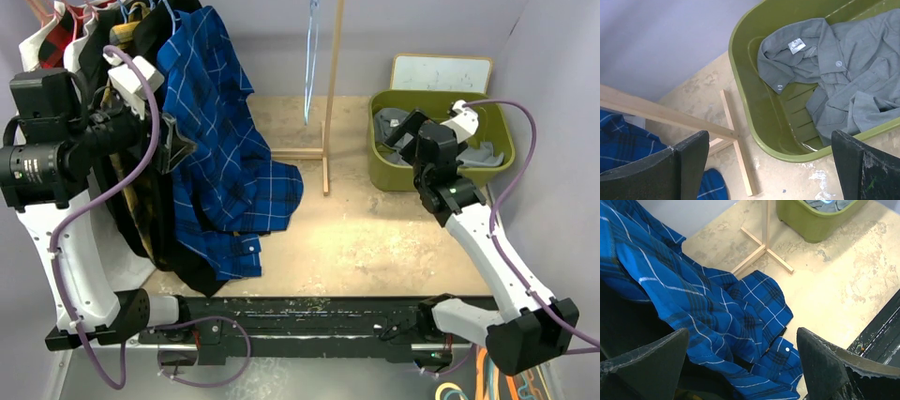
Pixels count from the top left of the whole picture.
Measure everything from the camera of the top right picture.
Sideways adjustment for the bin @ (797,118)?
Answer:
5.3 centimeters to the right
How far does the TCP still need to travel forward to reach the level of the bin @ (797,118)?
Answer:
17.0 centimeters
